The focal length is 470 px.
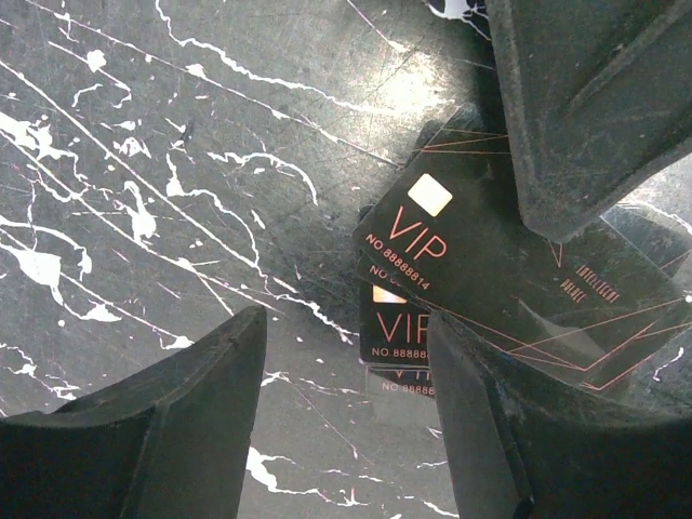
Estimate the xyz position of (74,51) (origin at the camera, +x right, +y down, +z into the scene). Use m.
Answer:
(-0.092, -0.071, 0.158)

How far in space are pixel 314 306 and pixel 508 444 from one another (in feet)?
0.322

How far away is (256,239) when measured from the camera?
162 millimetres

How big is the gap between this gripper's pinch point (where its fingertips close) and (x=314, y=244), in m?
0.028

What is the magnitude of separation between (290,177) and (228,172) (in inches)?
0.85

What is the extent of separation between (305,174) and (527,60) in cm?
8.3

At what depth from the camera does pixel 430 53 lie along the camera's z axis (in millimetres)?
139

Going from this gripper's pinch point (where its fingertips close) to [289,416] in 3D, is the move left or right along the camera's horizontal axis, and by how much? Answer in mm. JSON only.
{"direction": "left", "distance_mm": 21}

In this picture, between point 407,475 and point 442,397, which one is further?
point 407,475

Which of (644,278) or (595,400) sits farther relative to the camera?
(644,278)

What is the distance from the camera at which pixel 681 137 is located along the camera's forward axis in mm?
85

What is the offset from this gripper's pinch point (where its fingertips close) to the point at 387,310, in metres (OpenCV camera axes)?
(0.014, -0.002, 0.005)

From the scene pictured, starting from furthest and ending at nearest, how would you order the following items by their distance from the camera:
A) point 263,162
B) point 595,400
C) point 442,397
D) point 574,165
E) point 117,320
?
point 117,320 → point 263,162 → point 442,397 → point 574,165 → point 595,400

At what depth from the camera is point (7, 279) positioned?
0.602ft

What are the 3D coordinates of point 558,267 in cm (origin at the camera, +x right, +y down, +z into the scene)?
(6.4, 0.2, 13.9)

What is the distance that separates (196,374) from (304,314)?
7.5 centimetres

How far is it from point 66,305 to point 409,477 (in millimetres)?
147

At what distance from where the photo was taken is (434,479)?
0.170m

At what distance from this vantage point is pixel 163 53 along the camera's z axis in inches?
6.04

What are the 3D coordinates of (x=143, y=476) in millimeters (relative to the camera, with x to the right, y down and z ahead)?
(-28, 30, 63)

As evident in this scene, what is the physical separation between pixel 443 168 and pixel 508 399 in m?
0.080

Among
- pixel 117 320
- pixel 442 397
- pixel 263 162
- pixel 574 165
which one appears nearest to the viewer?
pixel 574 165

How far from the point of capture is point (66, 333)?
0.184 m

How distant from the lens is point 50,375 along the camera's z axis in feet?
0.624

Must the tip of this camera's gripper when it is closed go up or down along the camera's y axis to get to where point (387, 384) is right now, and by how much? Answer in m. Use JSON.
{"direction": "down", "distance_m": 0.025}

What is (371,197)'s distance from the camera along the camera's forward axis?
0.152 metres
